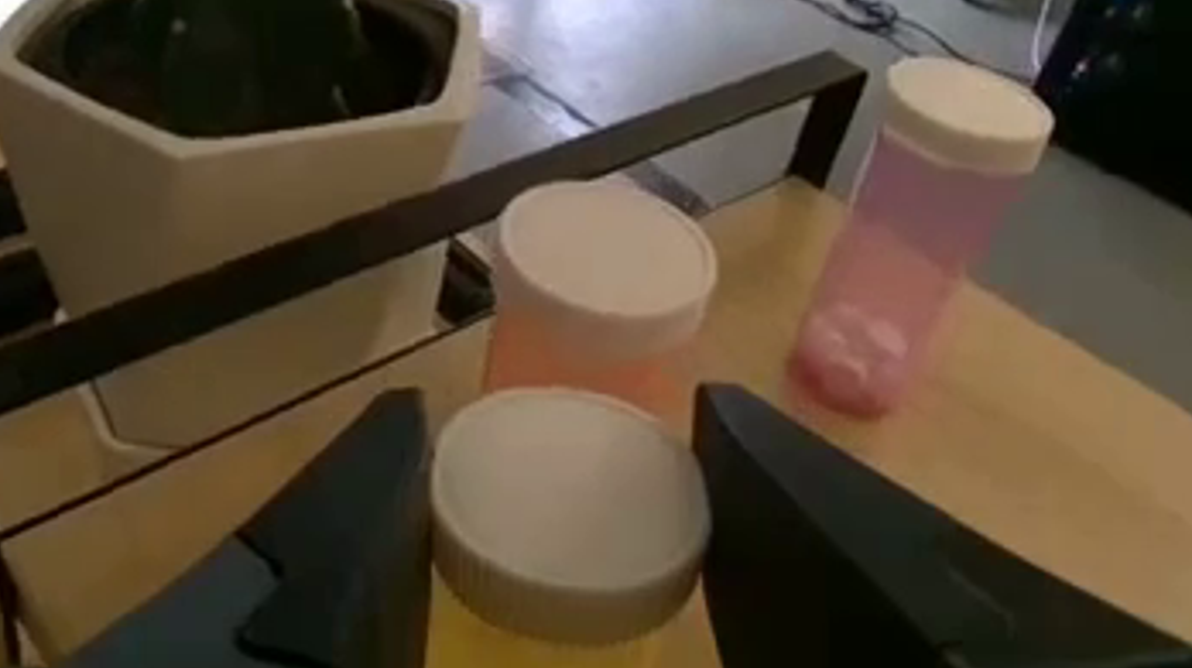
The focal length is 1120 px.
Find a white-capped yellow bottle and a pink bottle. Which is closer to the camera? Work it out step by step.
White-capped yellow bottle: pixel (566, 481), depth ≈ 9.6 cm
Pink bottle: pixel (957, 155), depth ≈ 17.2 cm
Depths: 9.6 < 17.2
Closer to the camera: white-capped yellow bottle
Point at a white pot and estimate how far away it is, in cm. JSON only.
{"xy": [155, 203], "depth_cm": 26.9}
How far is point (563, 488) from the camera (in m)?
0.10
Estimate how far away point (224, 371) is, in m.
0.31
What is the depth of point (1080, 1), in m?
2.41
